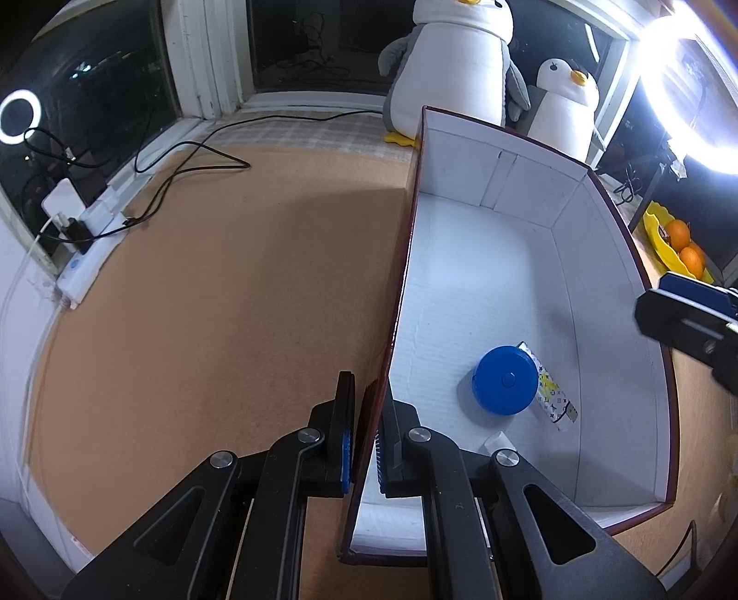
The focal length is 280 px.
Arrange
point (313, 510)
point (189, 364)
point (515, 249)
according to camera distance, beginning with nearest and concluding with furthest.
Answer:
1. point (313, 510)
2. point (189, 364)
3. point (515, 249)

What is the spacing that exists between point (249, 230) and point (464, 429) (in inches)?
9.99

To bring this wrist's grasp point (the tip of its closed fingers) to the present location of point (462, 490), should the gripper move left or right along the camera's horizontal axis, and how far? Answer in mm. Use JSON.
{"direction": "right", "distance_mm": 24}

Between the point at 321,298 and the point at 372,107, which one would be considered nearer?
the point at 321,298

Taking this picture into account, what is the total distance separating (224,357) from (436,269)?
0.19 m

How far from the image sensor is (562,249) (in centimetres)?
25.9

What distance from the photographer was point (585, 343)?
0.652 ft

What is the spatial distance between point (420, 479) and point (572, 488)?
0.20 meters

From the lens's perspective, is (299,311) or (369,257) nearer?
(299,311)

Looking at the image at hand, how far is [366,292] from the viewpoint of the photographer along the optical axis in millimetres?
226

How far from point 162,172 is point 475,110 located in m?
0.45

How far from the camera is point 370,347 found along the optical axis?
203 mm

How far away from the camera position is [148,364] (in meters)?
0.18

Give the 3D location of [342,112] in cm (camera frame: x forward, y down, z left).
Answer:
(41.1, -34.0, 3.8)

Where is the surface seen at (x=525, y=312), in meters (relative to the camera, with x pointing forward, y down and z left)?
(0.224, 0.005, -0.144)

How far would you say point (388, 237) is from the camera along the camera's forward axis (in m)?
0.26

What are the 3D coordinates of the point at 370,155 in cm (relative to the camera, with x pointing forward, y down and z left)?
(33.3, -19.7, -0.8)

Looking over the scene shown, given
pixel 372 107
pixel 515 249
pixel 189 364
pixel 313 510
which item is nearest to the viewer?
pixel 313 510

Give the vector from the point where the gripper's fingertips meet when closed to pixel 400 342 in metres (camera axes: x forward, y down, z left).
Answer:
(0.074, -0.009, -0.027)

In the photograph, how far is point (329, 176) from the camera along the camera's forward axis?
30.3 cm

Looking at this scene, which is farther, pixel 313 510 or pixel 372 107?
pixel 372 107

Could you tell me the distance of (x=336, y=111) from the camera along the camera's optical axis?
0.41 metres

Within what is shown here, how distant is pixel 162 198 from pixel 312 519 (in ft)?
1.26

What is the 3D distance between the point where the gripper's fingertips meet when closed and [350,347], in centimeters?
7.2

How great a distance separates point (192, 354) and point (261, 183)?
210 millimetres

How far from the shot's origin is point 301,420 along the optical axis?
174 millimetres

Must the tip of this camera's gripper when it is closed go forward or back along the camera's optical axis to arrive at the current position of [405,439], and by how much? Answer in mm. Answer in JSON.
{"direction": "back", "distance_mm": 54}
